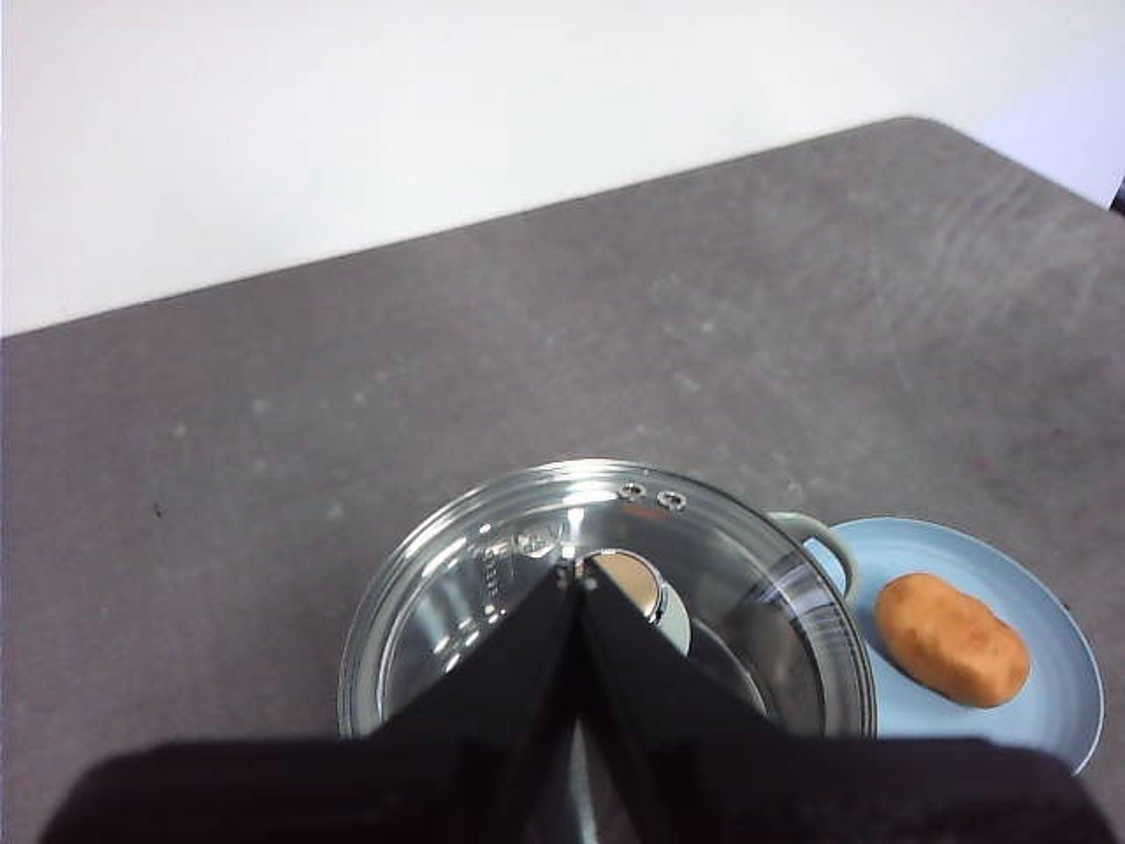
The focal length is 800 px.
Could you tell me whether the orange-brown potato would fit into a gap 13 centimeters wide? Write 1 for yes and 0 for no.
1
i need the depth for the orange-brown potato
Measure in centimeters. Tell me briefly.
Somewhere near 47 centimeters.
How far is the light-blue plate from me, looking through this camera (centimeters)? Tell me briefly.
Estimated at 52 centimeters.
need distance the light-blue plate at (1052, 637) to the orange-brown potato at (953, 637)
Measure in centimeters. Tell me briefly.
~10 centimeters
